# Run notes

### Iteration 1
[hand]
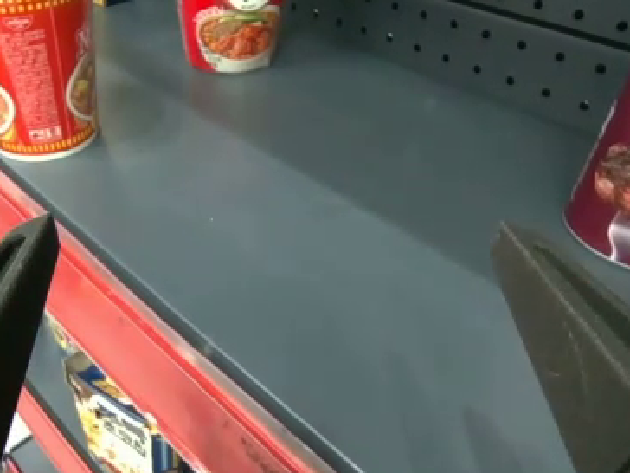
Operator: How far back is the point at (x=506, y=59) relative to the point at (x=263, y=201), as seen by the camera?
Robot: around 111 millimetres
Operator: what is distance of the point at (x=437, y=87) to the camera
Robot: around 451 millimetres
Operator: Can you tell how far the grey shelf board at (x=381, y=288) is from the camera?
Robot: around 295 millimetres
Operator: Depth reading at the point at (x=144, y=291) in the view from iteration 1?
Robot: around 281 millimetres

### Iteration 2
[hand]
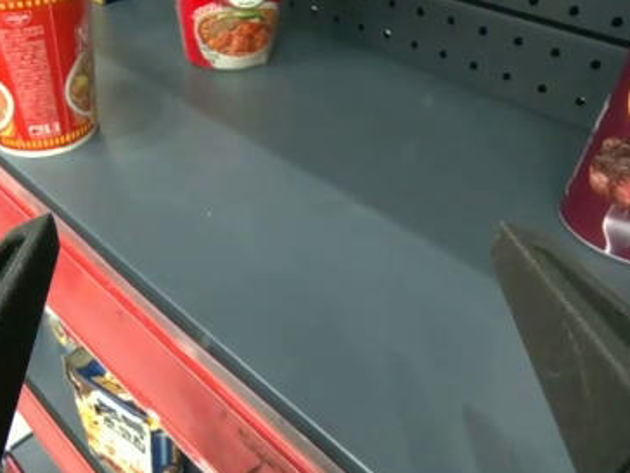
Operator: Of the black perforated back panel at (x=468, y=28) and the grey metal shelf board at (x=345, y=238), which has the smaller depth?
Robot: the grey metal shelf board
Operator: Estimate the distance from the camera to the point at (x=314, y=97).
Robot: around 430 millimetres
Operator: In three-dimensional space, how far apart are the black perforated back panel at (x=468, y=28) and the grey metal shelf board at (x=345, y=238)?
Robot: around 234 millimetres

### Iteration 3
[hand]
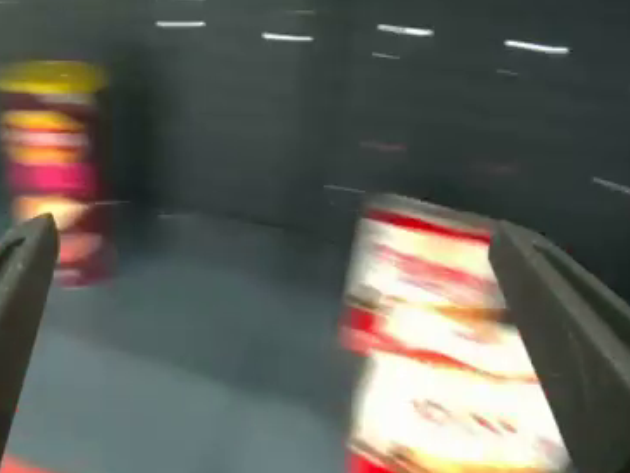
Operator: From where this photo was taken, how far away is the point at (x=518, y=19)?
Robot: around 474 millimetres
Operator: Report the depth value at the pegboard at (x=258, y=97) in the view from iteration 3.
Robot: around 541 millimetres

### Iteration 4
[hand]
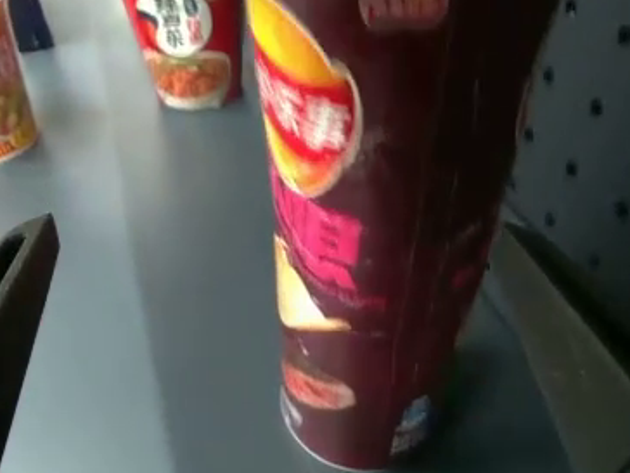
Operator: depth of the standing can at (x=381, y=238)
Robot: around 147 millimetres
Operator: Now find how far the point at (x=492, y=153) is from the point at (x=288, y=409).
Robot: around 153 millimetres
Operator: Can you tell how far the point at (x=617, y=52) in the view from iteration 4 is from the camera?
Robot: around 200 millimetres
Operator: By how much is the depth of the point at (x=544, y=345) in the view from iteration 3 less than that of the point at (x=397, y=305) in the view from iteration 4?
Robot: 56 millimetres
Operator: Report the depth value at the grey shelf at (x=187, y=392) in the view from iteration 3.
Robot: around 452 millimetres
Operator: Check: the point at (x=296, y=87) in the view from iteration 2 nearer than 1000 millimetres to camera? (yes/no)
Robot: yes
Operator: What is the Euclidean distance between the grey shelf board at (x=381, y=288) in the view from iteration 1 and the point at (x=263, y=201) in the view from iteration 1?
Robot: around 91 millimetres
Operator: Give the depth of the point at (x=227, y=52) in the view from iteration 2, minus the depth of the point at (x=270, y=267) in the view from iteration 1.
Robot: 153 millimetres
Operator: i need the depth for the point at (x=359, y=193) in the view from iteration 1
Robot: around 351 millimetres
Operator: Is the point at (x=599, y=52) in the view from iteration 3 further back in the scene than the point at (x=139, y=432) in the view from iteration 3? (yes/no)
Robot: yes
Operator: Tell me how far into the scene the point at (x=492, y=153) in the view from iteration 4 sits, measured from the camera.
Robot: around 136 millimetres
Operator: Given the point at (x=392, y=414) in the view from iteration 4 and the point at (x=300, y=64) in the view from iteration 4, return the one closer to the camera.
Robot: the point at (x=300, y=64) in the view from iteration 4
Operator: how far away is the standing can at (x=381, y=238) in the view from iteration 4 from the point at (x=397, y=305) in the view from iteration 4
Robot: around 27 millimetres
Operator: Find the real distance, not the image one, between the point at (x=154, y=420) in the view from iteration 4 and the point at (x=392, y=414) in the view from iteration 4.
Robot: around 117 millimetres
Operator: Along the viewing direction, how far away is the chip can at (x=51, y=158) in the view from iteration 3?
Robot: around 464 millimetres
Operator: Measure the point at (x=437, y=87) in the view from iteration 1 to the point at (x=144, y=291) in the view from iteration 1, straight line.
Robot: around 284 millimetres
